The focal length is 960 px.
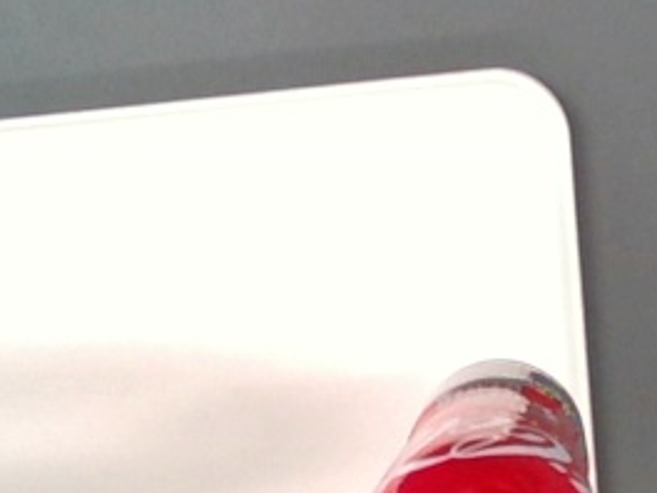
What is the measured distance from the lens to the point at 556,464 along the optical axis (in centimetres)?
19.7

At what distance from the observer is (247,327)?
517mm

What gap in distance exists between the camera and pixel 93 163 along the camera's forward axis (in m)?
0.52

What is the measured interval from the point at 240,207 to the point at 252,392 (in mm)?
98

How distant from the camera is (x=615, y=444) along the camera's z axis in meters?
0.48

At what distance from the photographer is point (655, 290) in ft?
1.50

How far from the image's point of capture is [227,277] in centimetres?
51.5

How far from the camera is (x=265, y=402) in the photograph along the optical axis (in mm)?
521

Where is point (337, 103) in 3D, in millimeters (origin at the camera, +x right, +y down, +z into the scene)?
(6, -69, 485)

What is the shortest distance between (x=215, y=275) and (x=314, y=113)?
9.9 cm

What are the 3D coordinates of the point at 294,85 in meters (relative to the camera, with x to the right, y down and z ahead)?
(-0.014, -0.077, 0.491)

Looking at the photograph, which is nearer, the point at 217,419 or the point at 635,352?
the point at 635,352

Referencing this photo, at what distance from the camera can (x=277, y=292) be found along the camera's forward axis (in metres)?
0.51

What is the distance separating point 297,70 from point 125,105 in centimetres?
9.1

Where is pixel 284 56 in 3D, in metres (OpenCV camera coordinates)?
(-0.019, -0.091, 0.490)

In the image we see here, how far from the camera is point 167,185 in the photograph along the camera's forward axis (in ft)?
1.69

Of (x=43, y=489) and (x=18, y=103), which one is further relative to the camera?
(x=43, y=489)

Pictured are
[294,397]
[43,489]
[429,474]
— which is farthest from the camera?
[43,489]

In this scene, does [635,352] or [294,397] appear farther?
[294,397]

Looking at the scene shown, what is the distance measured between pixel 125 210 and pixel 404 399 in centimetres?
17.3

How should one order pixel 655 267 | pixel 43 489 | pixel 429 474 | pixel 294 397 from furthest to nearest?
pixel 43 489 > pixel 294 397 > pixel 655 267 > pixel 429 474

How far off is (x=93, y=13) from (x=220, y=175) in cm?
9.8
